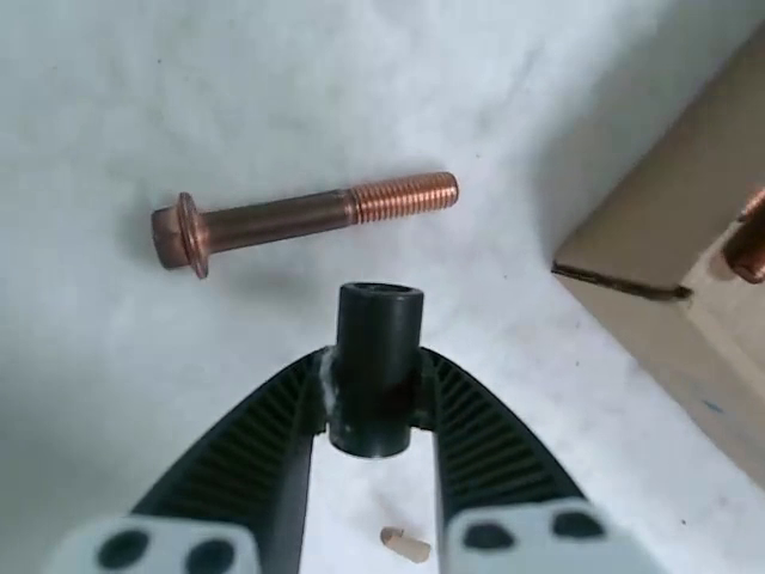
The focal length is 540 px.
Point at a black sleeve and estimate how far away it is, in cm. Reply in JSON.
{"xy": [380, 313], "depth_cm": 11.4}
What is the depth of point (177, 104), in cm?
13.7
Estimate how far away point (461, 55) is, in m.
0.148
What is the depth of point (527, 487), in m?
0.087
